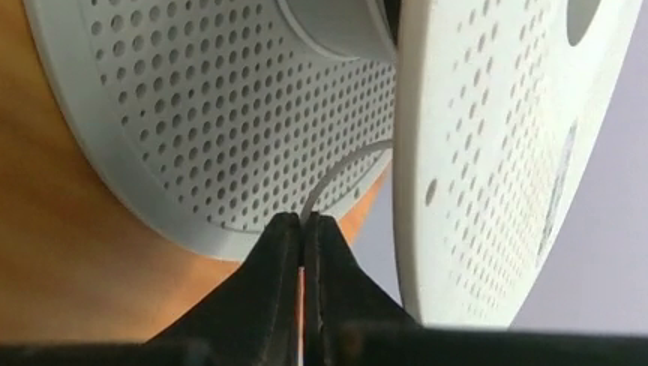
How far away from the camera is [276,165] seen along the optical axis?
0.572 ft

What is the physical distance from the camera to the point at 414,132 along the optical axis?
7.9cm

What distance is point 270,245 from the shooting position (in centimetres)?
12.1

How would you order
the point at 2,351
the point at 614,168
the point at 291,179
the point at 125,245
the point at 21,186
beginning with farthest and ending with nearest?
the point at 614,168 → the point at 291,179 → the point at 125,245 → the point at 21,186 → the point at 2,351

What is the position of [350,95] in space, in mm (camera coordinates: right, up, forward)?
(8, 27, 199)

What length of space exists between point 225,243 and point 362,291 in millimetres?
74

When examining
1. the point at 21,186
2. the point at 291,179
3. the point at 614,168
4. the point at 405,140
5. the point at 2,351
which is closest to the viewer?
the point at 2,351

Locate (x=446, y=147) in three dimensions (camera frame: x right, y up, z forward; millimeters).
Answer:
(17, 5, 90)

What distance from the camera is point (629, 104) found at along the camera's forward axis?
0.31m

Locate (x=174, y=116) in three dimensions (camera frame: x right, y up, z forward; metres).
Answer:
(-0.032, 0.014, 0.134)

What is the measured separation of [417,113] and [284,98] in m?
0.09

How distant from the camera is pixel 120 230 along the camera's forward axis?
0.437 feet

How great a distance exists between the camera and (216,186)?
15.3cm

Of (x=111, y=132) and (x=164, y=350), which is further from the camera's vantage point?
(x=111, y=132)

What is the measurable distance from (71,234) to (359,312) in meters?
0.06

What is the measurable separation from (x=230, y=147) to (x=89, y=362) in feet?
0.40

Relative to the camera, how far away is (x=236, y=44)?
14.2cm

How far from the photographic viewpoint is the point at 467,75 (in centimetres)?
9.0

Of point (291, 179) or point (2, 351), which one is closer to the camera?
point (2, 351)

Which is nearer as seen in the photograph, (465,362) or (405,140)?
(465,362)

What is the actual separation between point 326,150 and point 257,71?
49mm

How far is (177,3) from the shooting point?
0.403 ft
